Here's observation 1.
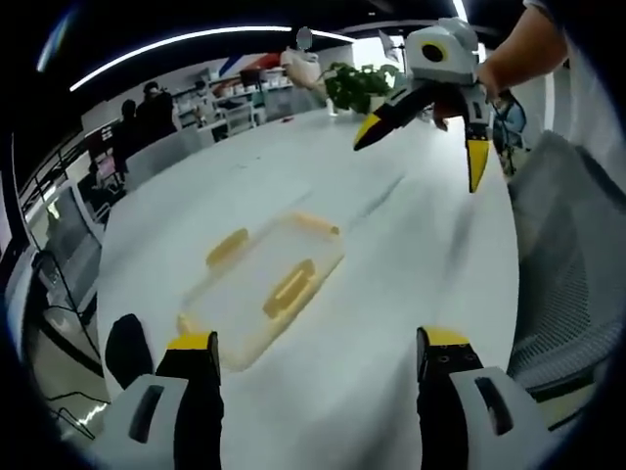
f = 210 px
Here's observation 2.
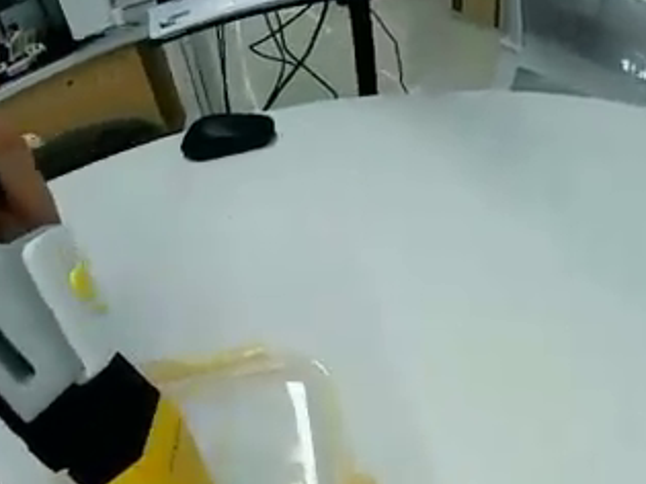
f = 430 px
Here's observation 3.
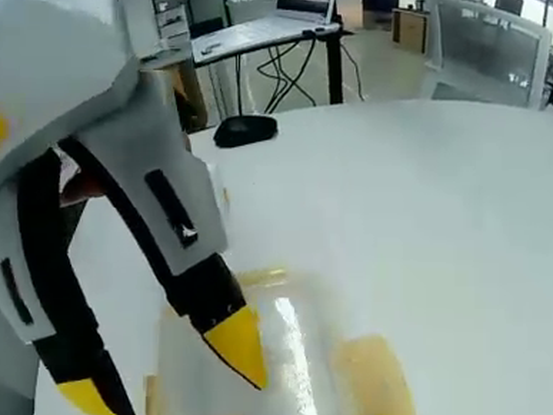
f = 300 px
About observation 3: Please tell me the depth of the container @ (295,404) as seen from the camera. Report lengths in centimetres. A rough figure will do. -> Approximately 18 centimeters.
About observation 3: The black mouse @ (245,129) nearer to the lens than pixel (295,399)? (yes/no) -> No.
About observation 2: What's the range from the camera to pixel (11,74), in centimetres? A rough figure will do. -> Approximately 143 centimeters.
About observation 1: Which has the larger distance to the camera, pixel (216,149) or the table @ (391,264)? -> Pixel (216,149).
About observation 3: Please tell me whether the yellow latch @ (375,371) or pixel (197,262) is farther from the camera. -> The yellow latch @ (375,371).
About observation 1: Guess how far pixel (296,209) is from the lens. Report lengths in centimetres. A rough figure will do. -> Approximately 31 centimeters.
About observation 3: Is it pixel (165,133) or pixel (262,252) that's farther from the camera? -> Pixel (262,252).
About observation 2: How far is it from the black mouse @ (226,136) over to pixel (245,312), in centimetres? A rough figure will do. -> Approximately 23 centimeters.
